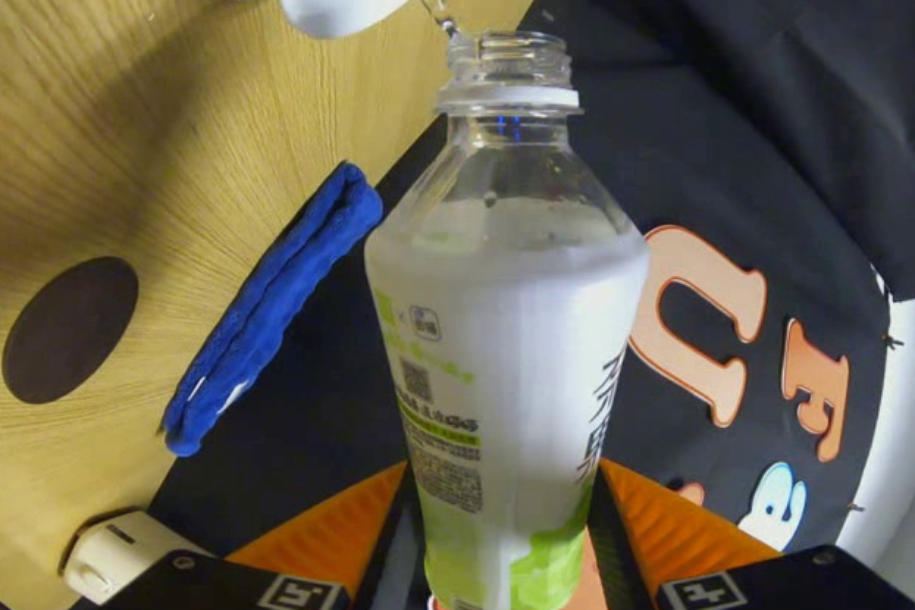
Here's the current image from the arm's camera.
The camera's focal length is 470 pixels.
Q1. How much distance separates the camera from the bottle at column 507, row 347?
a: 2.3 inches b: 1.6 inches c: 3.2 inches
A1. c: 3.2 inches

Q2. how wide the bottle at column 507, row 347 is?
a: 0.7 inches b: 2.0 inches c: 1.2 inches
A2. b: 2.0 inches

